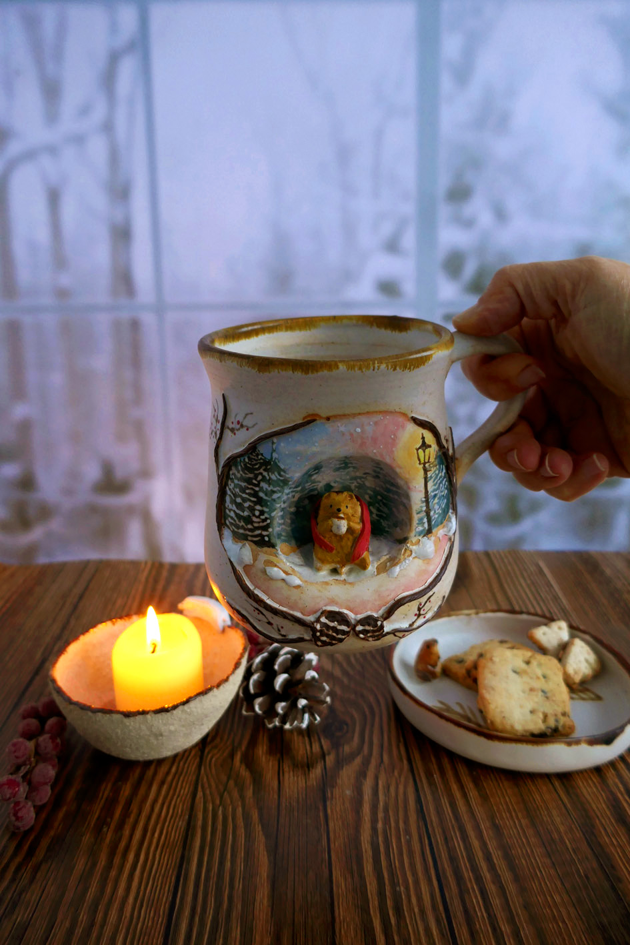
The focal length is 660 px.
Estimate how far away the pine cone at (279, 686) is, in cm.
35.7
